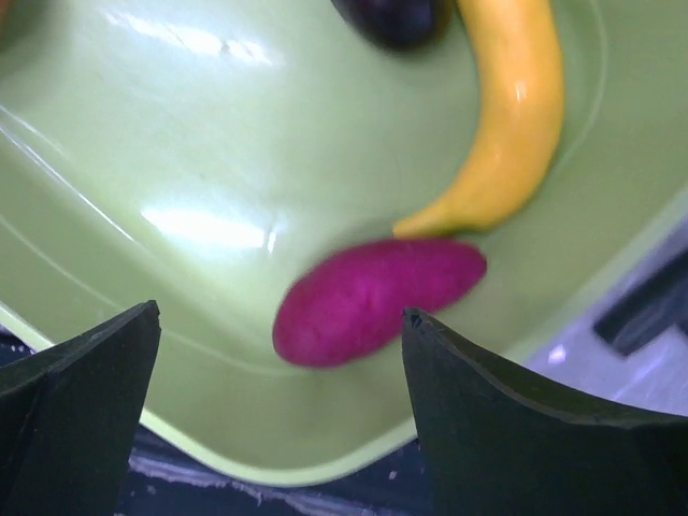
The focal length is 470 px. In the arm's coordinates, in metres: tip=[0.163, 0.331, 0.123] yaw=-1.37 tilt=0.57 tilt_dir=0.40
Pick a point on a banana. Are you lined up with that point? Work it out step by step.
Banana: pixel (510, 26)
Where the gripper would land: (311, 226)
Gap right in the image ≈ 0.083 m
Gap up in the image ≈ 0.094 m
Image right, in the arm's axes = (cos(yaw), sin(yaw)) = (cos(-1.37), sin(-1.37)) = (0.199, -0.980)
Image up, in the arm's axes = (-sin(yaw), cos(yaw)) = (0.980, 0.199)
Move = gap right × image right + gap up × image up = 0.083 × (0.199, -0.980) + 0.094 × (0.980, 0.199) = (0.109, -0.063) m
Target = tip + move = (0.163, 0.331) + (0.109, -0.063) = (0.272, 0.268) m
Distance to move = √(0.109² + (-0.063)²) = 0.126 m
Lined up (within 0.02 m)? 0.126 ≥ 0.02, so no
